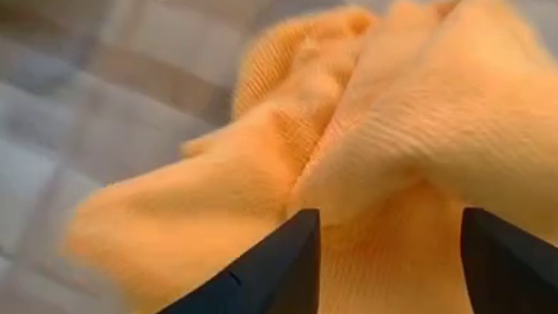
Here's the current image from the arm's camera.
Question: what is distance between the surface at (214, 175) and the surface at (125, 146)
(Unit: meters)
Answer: 0.092 m.

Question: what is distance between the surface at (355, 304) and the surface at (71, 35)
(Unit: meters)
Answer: 0.180 m.

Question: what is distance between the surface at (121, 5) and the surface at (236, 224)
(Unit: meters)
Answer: 0.138 m.

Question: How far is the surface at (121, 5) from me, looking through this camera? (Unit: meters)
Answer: 0.233 m.

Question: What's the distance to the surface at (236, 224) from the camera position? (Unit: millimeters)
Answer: 147 mm.

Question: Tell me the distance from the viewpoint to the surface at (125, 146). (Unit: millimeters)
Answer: 226 mm.

